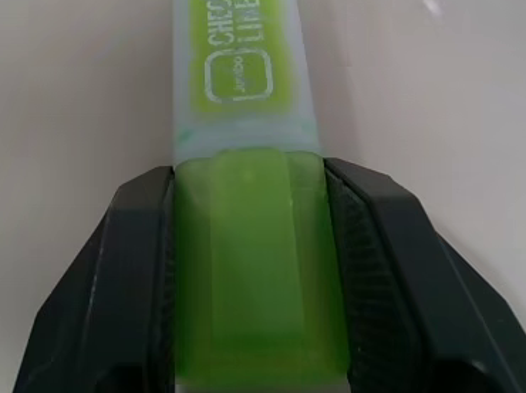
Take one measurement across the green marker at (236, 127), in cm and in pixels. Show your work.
Real span ≈ 2.3 cm
Opposite edges: (175, 128), (316, 126)
Span in pixels = √((316 - 175)² + (128 - 126)²) = 141 px
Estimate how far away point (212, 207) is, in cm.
8.4
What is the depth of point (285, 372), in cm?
7.5
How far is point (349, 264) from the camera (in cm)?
7.7
